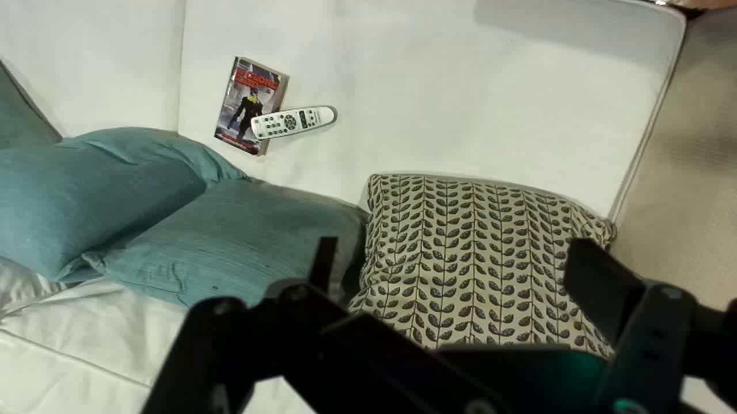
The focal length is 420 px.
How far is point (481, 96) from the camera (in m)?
0.764
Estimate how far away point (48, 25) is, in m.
0.950
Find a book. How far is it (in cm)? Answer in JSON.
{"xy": [245, 97], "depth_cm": 84.9}
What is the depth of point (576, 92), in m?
0.726
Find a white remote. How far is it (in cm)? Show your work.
Pixel: (293, 122)
Edge pixels: (251, 129), (336, 115)
Span in pixels = √((336 - 251)² + (129 - 115)²) = 86 px
Real span ≈ 17.3 cm
Depth = focal length · real span / span in pixels = 420 · 17.3 / 86 = 84.5 cm
